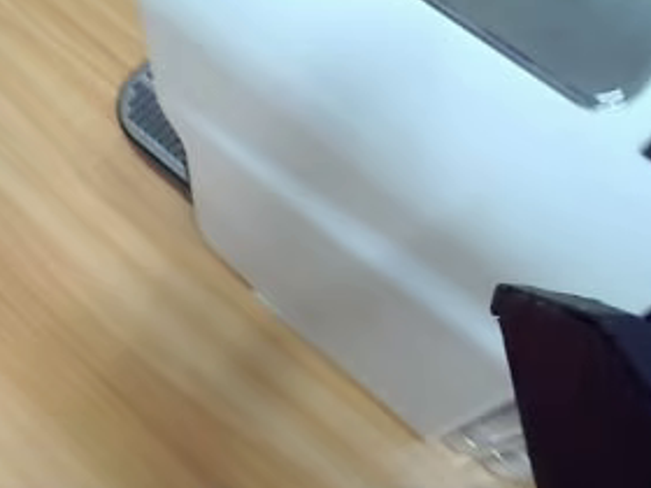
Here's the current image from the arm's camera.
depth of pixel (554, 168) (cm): 18.7
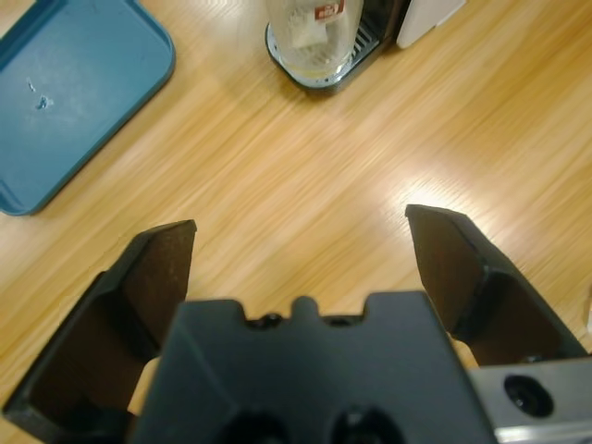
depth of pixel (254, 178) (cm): 26.3
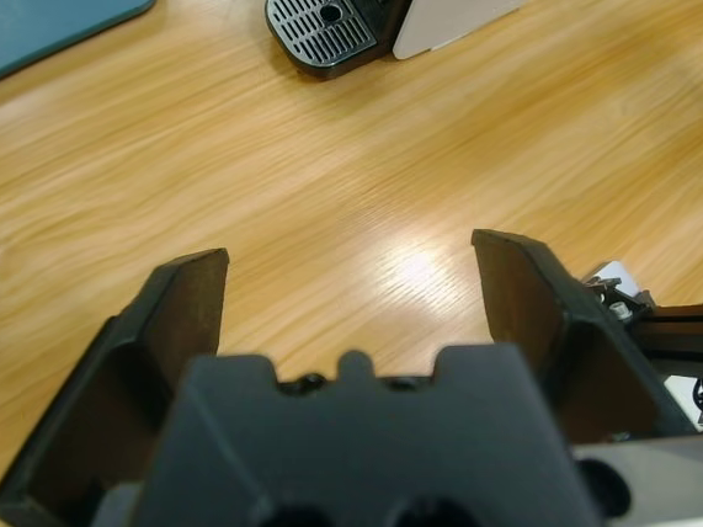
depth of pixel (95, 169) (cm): 28.7
